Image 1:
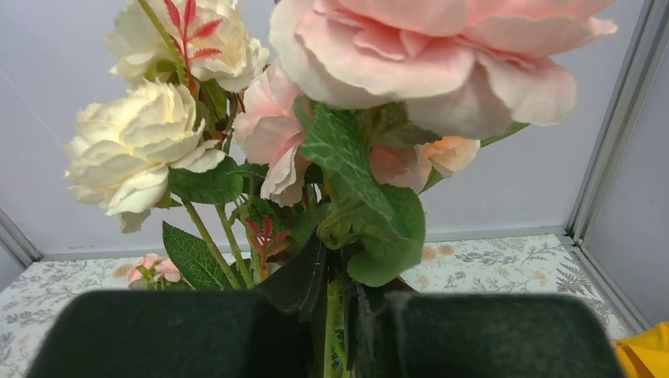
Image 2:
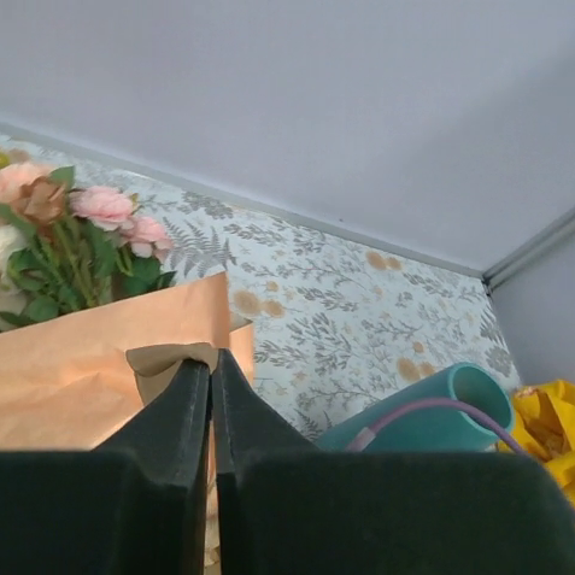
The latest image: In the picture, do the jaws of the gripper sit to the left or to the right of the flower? right
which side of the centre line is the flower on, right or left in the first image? left
